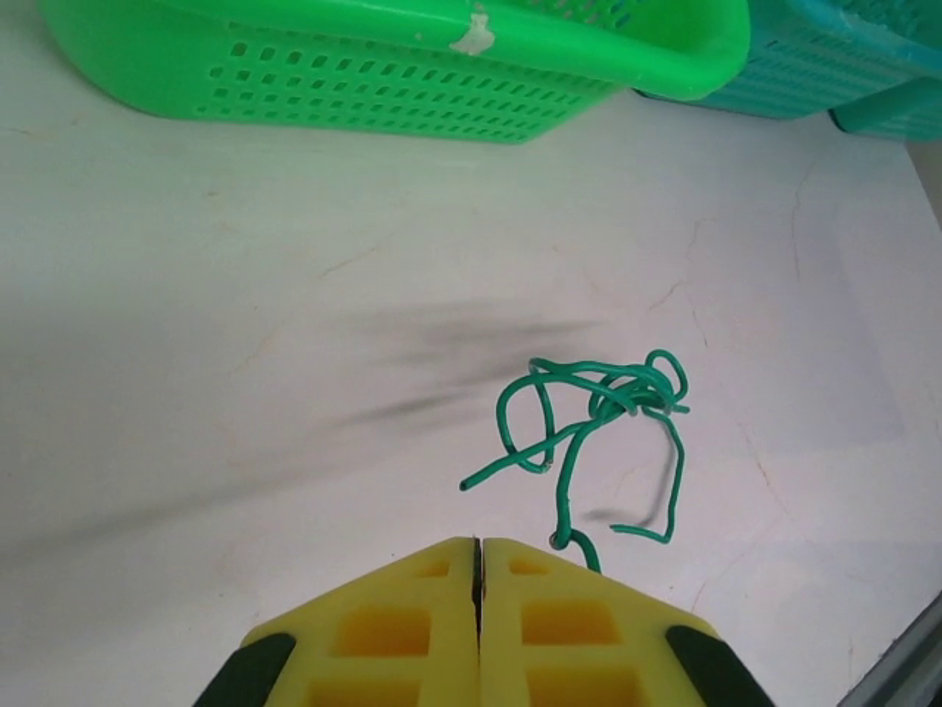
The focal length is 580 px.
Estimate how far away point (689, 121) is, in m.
0.367
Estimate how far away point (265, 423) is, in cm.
18.1
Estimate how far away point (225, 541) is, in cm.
16.6
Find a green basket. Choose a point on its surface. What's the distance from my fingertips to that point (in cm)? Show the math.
Where the fingertips would meet: pixel (481, 568), depth ≈ 9.4 cm
Green basket: pixel (495, 80), depth ≈ 19.2 cm
Ahead = object depth − fingertip depth = 19.2 − 9.4 = 9.8 cm
Right of the fingertips ≈ 0.6 cm
Down from the fingertips ≈ -12.5 cm
Distance = √(ahead² + right² + down²) = √(9.8² + 0.6² + (-12.5)²) = 15.9 cm
